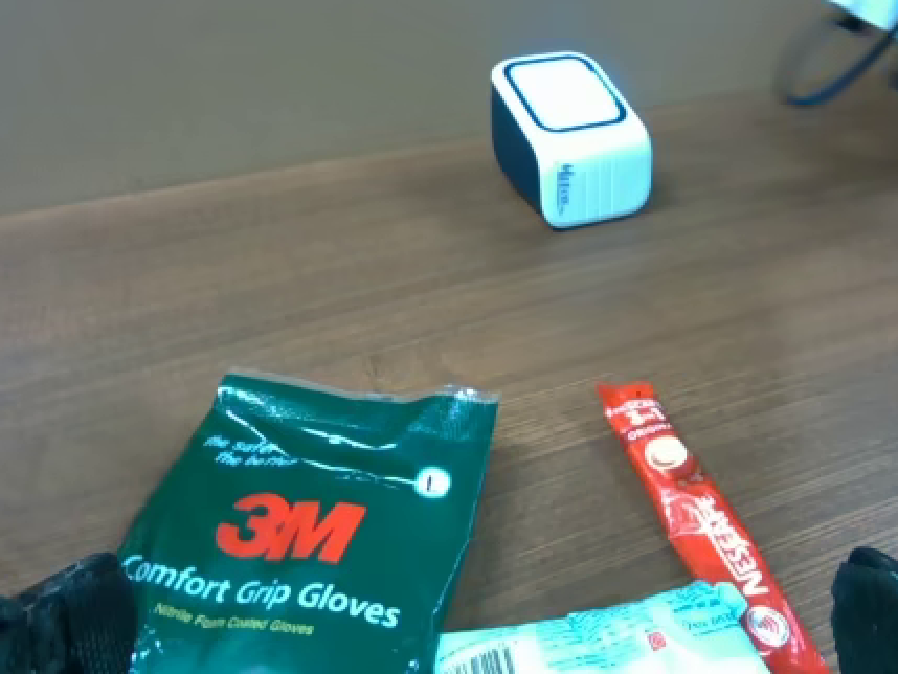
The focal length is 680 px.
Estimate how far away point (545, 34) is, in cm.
59.5
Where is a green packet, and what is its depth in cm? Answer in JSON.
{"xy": [292, 553], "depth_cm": 25.3}
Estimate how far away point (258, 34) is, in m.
0.515
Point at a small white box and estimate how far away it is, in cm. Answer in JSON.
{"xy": [566, 128], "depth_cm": 46.6}
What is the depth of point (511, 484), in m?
0.305
